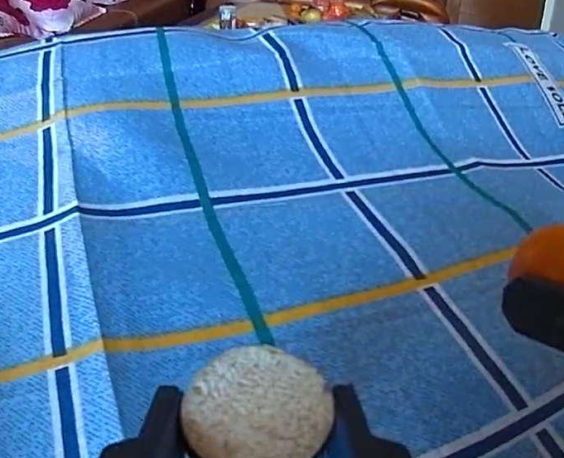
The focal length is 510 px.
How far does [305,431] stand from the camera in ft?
0.330

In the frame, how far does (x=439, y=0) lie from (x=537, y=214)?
3.375m

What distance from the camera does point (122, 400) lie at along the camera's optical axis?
158 mm

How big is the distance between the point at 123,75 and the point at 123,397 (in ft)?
0.690

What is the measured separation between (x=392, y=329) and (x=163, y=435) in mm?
123

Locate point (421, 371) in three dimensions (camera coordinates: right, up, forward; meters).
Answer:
(0.052, -0.052, 0.179)

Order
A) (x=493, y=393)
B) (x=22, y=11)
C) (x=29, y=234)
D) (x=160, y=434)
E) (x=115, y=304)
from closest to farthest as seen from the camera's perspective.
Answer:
1. (x=160, y=434)
2. (x=493, y=393)
3. (x=115, y=304)
4. (x=29, y=234)
5. (x=22, y=11)

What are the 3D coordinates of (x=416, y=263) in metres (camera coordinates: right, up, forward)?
(0.062, -0.015, 0.228)

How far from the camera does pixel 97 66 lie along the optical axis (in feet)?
0.971

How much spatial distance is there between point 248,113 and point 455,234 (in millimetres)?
141

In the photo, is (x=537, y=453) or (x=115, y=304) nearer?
(x=537, y=453)

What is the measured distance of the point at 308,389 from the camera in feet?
0.354

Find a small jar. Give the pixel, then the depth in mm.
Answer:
[257, 436], 100 mm

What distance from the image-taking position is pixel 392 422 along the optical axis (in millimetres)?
161

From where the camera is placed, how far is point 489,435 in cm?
15.6

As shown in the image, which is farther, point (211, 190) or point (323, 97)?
point (323, 97)

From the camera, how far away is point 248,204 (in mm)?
251

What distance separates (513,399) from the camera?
16.7 cm
